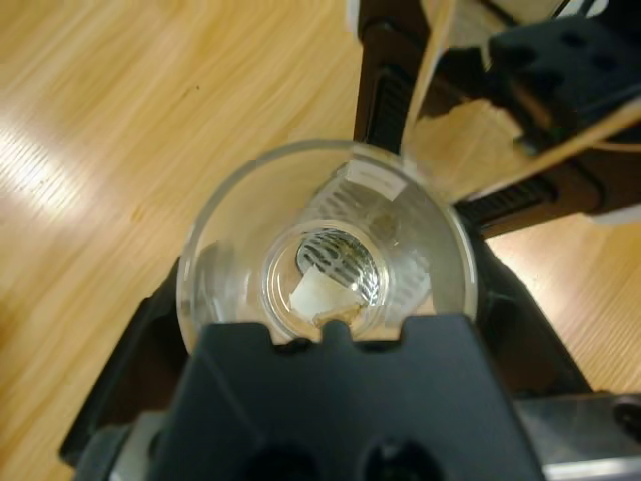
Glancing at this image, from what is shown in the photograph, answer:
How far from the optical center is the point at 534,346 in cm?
7.4

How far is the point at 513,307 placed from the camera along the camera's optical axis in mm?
80

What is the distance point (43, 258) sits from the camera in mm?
203

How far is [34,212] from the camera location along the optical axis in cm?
20.6

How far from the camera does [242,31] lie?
217 mm

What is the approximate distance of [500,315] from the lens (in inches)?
3.31

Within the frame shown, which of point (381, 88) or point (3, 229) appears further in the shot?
point (3, 229)

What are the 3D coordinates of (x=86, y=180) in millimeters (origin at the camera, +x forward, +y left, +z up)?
(208, 170, 56)

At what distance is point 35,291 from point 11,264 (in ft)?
0.091

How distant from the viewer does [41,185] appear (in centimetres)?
20.8

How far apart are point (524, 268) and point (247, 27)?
0.261 meters

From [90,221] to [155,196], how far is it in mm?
48

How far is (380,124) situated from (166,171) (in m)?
0.156

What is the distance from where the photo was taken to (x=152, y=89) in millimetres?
213

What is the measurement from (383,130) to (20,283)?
0.851 feet

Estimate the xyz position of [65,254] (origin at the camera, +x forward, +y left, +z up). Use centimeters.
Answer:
(20.4, 18.1, 0.4)

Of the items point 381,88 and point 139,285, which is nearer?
point 381,88

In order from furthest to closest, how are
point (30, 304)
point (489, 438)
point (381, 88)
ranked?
point (30, 304), point (381, 88), point (489, 438)

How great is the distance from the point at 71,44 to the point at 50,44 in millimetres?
19

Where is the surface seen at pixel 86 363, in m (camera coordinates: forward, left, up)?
(0.198, 0.162, -0.069)

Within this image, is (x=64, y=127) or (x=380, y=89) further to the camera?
(x=64, y=127)

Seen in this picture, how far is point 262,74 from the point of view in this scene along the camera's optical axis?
214mm

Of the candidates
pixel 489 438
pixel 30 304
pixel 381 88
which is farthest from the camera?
pixel 30 304
